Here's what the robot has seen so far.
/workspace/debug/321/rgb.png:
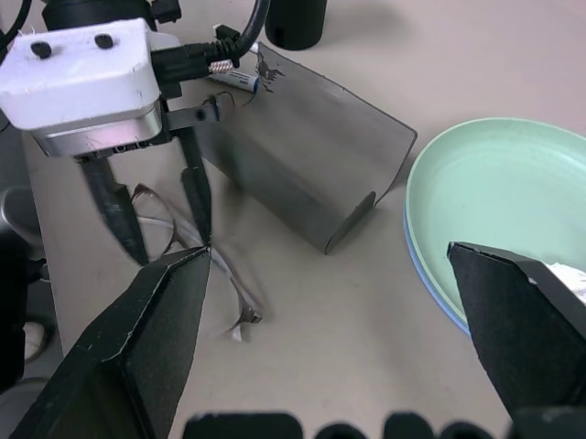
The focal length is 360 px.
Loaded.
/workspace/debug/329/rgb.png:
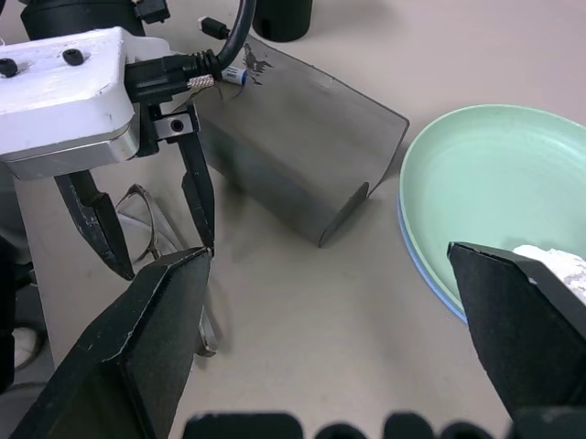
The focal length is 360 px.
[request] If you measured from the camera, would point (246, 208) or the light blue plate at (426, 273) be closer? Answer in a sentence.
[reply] The light blue plate at (426, 273) is in front.
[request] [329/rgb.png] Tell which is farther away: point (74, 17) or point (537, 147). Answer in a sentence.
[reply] Point (537, 147) is farther.
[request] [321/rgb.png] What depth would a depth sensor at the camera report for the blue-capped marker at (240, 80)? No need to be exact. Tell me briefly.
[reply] Approximately 262 millimetres.
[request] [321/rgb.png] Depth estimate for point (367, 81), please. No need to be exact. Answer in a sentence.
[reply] It's about 310 millimetres away.
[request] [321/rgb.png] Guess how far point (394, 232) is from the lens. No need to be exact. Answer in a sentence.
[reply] Point (394, 232) sits about 237 millimetres away.
